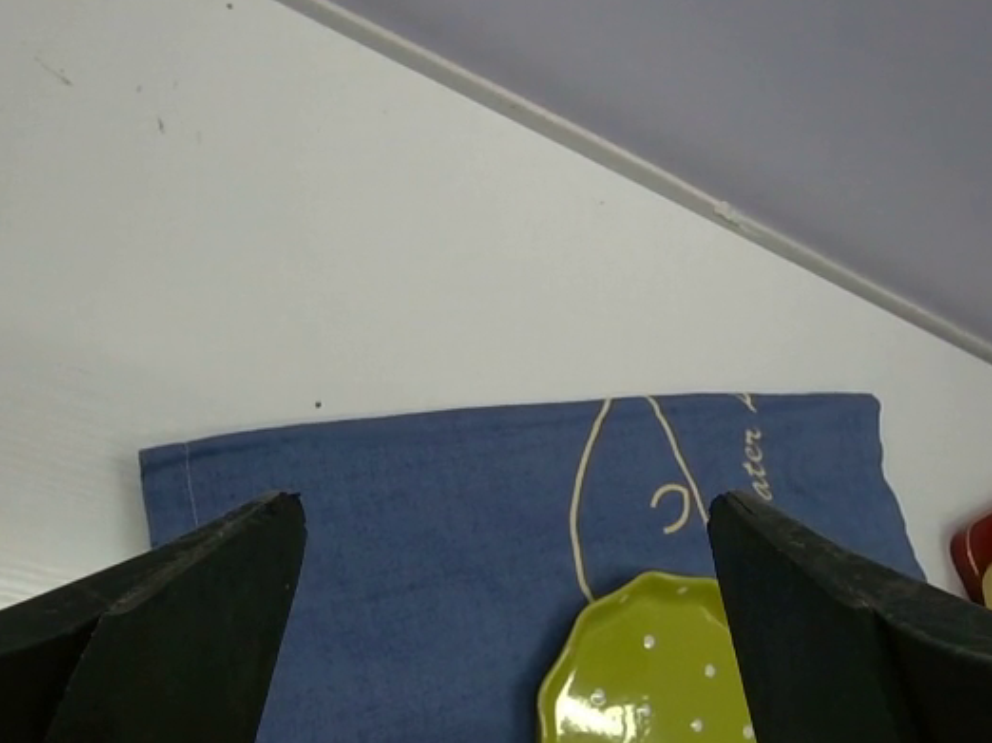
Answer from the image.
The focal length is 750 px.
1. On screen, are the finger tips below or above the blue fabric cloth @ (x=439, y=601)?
above
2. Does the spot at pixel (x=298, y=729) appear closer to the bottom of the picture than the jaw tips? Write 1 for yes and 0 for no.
1
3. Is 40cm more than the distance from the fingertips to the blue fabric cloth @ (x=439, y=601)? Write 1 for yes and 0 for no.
1
